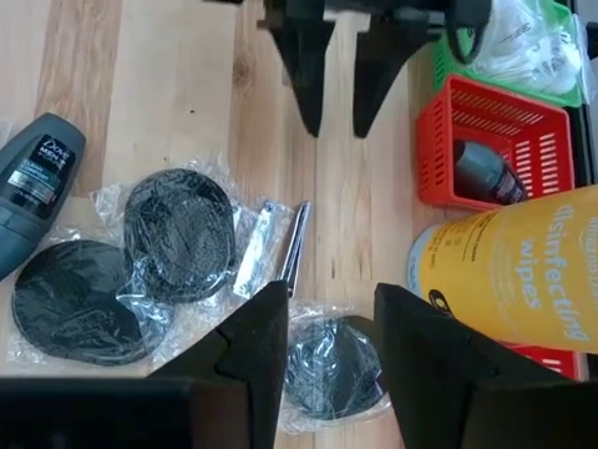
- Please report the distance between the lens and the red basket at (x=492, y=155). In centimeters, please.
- 37.0 cm.
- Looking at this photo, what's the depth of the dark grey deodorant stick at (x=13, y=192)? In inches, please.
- 8.8 in.
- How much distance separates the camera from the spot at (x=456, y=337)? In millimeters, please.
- 73 mm.
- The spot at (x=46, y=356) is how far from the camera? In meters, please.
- 0.248 m.
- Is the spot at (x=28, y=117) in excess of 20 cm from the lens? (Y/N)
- Y.
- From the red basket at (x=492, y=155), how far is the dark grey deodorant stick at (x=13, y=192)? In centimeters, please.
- 37.0 cm.
